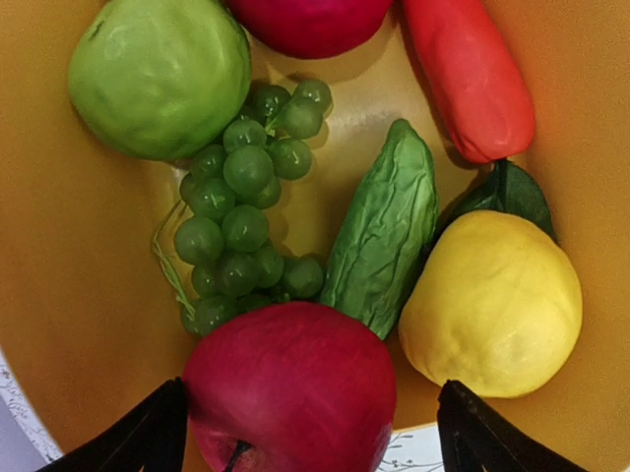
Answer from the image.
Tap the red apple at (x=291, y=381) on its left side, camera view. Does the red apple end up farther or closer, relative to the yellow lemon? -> closer
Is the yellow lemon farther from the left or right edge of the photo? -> left
